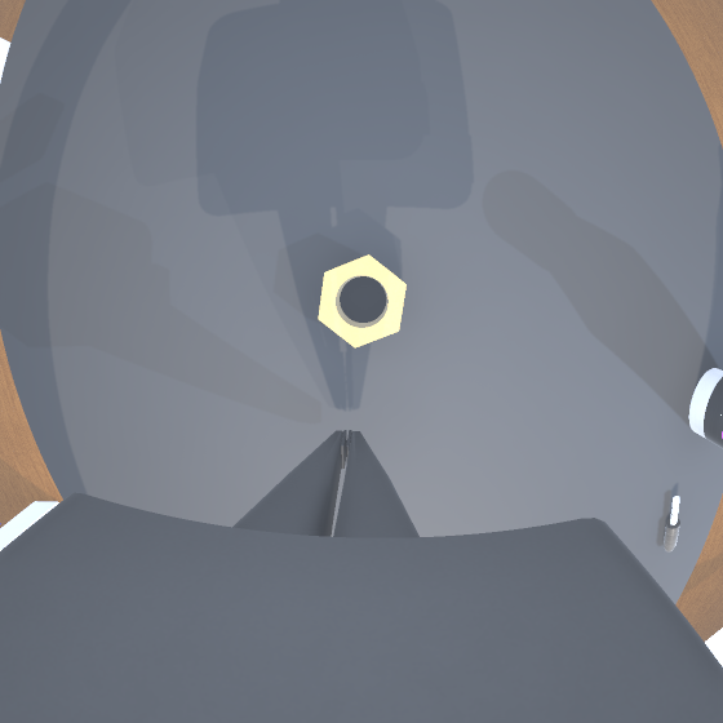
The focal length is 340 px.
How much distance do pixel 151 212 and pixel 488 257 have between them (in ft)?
0.544

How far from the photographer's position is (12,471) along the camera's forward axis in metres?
1.057

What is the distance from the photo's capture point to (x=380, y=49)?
11.9cm

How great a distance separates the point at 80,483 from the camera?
7.10 inches

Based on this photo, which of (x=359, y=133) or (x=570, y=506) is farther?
(x=570, y=506)

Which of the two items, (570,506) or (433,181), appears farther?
(570,506)

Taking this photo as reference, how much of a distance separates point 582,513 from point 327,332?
0.192 m

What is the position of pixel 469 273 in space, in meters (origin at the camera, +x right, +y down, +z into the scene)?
(0.048, -0.039, 0.143)

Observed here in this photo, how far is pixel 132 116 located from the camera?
0.414 feet

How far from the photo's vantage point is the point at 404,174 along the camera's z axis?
0.441 ft

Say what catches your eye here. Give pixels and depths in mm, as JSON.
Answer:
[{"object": "nut", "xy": [353, 331], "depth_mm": 134}, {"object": "plug", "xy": [672, 527], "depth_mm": 166}]

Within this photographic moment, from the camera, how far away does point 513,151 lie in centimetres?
12.9

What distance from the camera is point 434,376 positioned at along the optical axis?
15.4 centimetres

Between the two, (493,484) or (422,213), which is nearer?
(422,213)

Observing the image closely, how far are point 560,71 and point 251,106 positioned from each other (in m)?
0.165

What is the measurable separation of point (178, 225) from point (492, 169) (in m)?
0.151

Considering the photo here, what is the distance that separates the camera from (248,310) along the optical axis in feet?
0.492

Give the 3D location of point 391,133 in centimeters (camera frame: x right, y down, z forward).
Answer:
(1.4, -10.2, 13.0)
